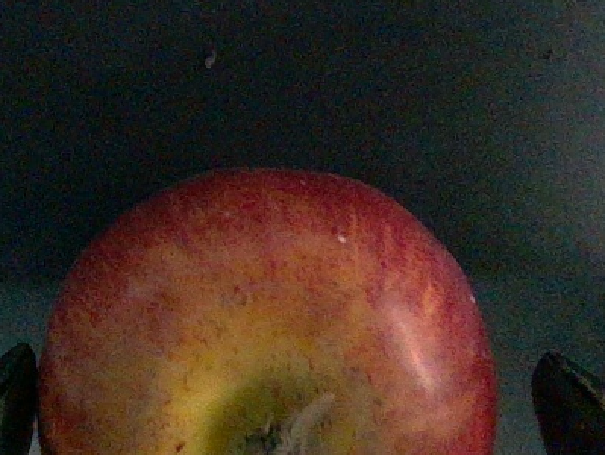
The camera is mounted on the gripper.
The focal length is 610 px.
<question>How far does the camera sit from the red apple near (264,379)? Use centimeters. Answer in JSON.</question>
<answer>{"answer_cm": 7.1}</answer>
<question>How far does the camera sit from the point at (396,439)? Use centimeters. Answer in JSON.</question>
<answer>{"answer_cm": 7.3}</answer>
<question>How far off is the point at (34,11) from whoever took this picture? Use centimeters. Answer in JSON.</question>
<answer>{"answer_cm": 12.4}</answer>
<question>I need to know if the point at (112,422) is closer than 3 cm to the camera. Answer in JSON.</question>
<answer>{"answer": false}</answer>
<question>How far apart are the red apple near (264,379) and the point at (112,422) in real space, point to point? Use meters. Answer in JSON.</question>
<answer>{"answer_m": 0.019}</answer>
